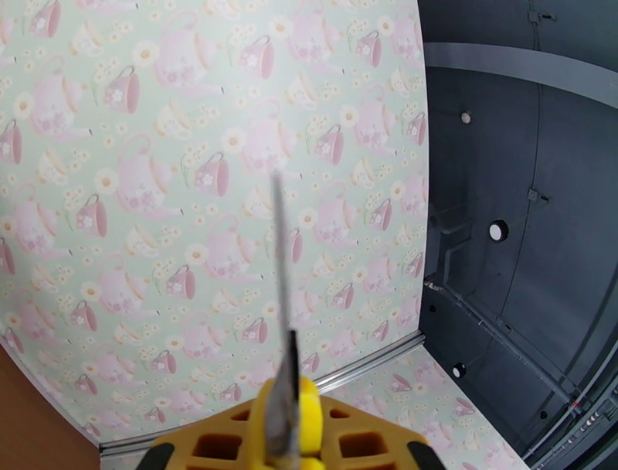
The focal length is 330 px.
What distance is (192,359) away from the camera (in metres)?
0.614

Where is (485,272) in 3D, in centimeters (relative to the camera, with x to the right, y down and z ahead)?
(194.9, 28.9, 284.4)

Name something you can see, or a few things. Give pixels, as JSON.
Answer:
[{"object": "thin grey blade", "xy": [280, 263]}]

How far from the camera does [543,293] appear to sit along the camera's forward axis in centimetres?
216.4

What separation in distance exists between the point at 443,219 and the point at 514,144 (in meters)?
1.025

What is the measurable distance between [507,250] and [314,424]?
319.9 cm

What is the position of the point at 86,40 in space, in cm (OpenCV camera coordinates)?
(-28.6, -28.2, 30.8)

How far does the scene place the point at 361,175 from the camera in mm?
591

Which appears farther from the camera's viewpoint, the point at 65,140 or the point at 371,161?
the point at 371,161

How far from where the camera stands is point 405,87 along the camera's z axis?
54.7 centimetres

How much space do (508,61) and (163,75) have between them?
99.52 inches

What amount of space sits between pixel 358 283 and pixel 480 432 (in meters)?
0.499

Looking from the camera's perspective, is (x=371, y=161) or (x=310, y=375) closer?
(x=371, y=161)

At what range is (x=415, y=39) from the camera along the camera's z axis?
1.665 ft

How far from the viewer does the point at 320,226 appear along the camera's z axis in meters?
0.603

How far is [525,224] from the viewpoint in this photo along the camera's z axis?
2292 millimetres

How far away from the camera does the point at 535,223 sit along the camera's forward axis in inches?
85.84

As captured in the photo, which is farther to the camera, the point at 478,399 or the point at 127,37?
the point at 478,399
